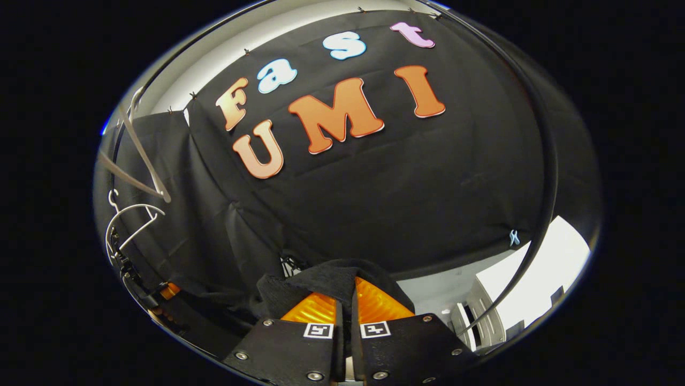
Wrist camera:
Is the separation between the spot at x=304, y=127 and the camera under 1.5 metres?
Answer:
yes
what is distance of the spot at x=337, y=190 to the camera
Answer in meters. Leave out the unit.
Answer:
0.855
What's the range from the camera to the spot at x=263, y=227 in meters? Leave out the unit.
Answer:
1.073
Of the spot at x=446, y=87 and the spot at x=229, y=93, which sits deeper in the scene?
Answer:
spot at x=229, y=93
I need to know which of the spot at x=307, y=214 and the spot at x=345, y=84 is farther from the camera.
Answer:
spot at x=307, y=214
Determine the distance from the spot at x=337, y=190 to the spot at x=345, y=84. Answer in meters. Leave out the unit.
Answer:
0.596
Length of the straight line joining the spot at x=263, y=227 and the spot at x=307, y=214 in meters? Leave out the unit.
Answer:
0.389
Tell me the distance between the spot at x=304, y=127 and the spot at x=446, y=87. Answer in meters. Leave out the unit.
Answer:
0.757
